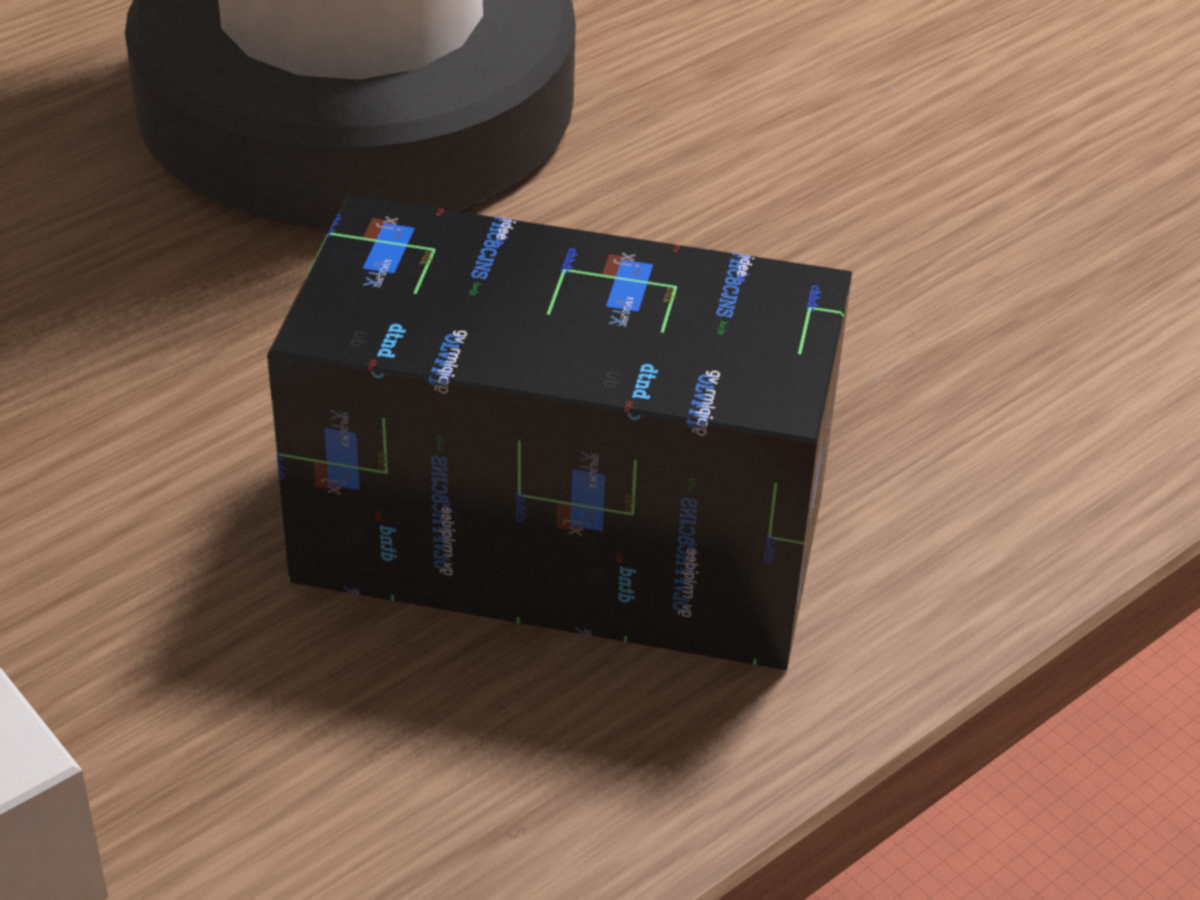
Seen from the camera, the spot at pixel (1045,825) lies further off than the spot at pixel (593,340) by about 76 cm.
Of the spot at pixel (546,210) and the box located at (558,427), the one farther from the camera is the spot at pixel (546,210).
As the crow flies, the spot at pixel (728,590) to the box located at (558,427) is 6 cm.
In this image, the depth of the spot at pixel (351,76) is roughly 62 cm.
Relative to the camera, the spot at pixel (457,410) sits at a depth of 47 cm.
